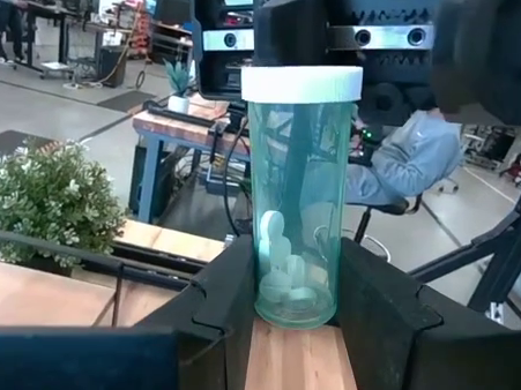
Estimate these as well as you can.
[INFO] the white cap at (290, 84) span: 3 cm.
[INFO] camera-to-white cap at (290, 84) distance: 8 cm.
